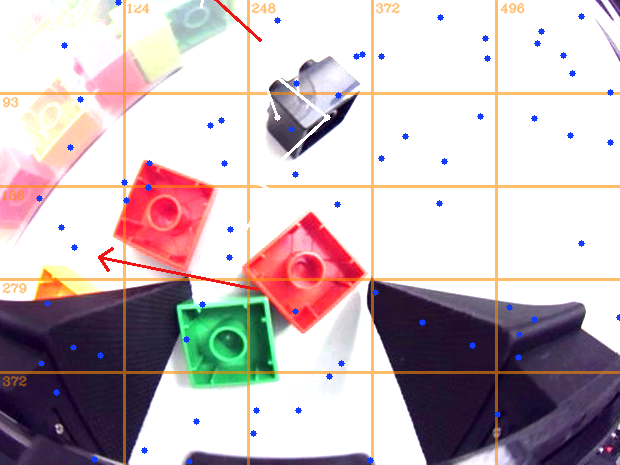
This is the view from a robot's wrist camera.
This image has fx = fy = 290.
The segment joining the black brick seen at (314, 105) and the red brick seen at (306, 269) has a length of 5.8 cm.
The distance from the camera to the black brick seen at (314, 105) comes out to 9.5 cm.
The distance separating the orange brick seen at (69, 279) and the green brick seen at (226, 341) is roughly 6.9 cm.
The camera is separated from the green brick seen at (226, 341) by 9.8 cm.
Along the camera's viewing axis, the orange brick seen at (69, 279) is 8.6 cm out.
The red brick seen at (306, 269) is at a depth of 10.4 cm.
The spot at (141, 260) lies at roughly 11.0 cm from the camera.
